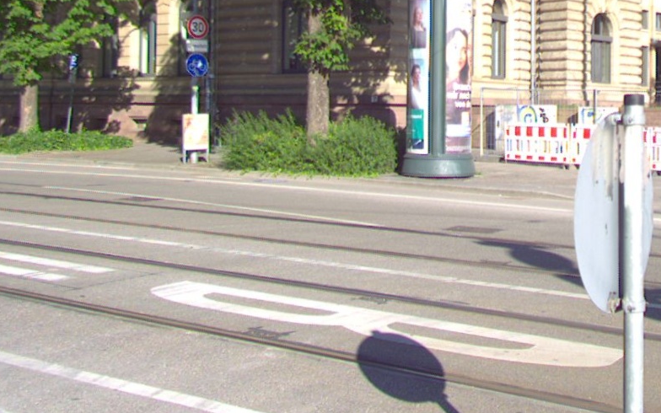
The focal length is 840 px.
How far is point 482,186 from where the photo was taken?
16820 millimetres

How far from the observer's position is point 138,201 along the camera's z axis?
14412mm

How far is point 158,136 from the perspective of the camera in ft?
107

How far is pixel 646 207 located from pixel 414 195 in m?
4.35

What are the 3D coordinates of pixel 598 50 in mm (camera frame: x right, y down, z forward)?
(10919, -6101, 32948)

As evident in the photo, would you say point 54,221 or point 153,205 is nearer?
point 54,221

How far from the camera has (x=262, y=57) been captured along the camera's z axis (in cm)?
2864

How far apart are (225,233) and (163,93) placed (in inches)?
898

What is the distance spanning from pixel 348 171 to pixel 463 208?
5.60m

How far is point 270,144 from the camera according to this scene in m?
20.3

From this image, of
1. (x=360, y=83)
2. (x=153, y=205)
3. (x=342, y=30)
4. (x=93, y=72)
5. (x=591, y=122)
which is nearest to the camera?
(x=153, y=205)

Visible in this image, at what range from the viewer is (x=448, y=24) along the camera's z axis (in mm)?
17730

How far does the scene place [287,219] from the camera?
1171 centimetres

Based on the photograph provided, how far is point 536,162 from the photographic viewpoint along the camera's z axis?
21.5m

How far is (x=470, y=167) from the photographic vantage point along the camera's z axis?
59.6 ft

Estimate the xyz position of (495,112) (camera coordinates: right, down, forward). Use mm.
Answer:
(5178, -2845, 26151)

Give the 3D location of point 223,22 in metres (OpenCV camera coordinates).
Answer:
(-3.65, -6.22, 29.83)

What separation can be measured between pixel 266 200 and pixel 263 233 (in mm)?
4265

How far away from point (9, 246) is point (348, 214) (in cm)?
438

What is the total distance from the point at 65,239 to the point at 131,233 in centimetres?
80

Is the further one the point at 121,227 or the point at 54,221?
the point at 54,221

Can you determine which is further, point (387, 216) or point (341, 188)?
point (341, 188)

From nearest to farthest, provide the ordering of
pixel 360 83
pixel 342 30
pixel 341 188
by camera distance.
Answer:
pixel 341 188, pixel 342 30, pixel 360 83
